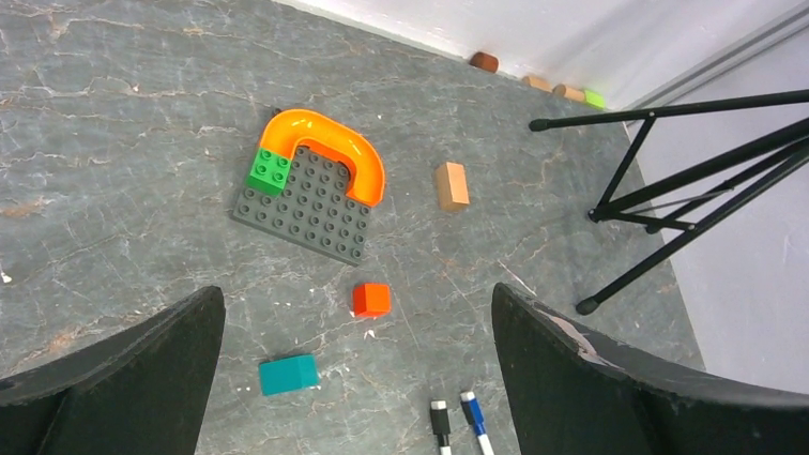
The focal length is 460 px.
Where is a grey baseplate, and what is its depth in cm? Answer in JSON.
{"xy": [316, 218], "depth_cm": 43.1}
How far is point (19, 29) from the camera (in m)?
0.367
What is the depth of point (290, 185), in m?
0.430
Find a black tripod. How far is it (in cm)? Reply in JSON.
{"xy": [784, 143], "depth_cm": 47.6}
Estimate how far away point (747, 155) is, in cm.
50.1
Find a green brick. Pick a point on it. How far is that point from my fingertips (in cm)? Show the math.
Where the fingertips would meet: pixel (356, 297), depth ≈ 14.9 cm
Green brick: pixel (271, 167), depth ≈ 40.4 cm
Forward = object depth - fingertip depth = 40.4 - 14.9 = 25.5 cm
Right of the fingertips ≈ -7.8 cm
Down from the fingertips ≈ -8.1 cm
Distance = √(forward² + right² + down²) = √(25.5² + (-7.8)² + (-8.1)²) = 27.9 cm
